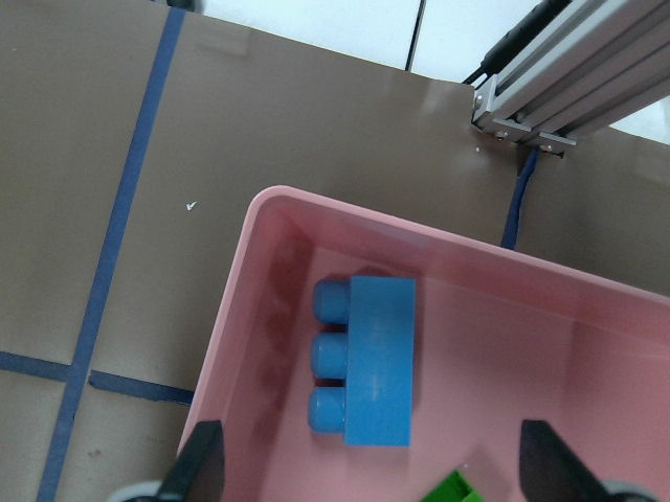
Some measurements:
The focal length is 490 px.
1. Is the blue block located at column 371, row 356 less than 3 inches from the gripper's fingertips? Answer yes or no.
No.
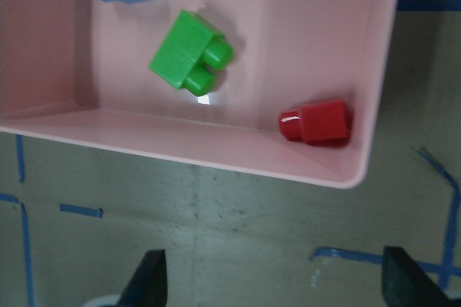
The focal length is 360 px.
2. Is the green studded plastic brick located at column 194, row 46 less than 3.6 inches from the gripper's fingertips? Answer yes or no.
No.
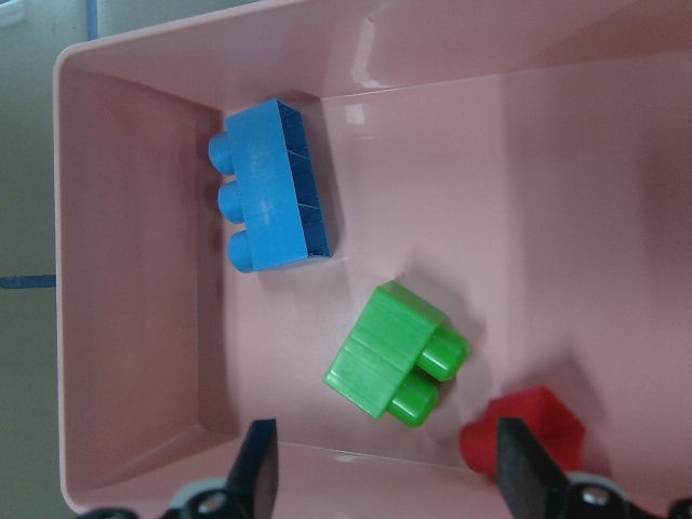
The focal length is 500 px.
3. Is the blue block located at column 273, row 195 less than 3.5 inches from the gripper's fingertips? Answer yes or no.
No.
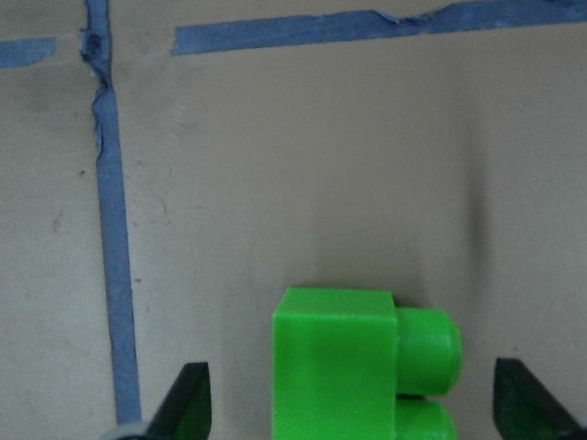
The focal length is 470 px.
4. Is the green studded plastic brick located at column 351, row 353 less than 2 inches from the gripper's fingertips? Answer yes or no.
Yes.
